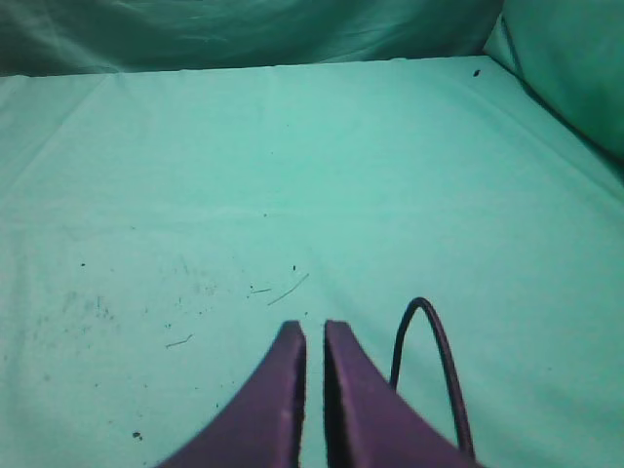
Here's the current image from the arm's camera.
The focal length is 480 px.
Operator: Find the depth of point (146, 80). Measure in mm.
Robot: I'd say 640 millimetres.
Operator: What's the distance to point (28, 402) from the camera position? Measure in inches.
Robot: It's 10 inches away.
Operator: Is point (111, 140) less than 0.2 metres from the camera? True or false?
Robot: false
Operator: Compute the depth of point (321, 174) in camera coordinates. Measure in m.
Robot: I'd say 0.44 metres.
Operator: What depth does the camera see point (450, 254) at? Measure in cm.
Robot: Close to 34 centimetres.
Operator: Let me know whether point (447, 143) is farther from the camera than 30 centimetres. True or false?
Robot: true
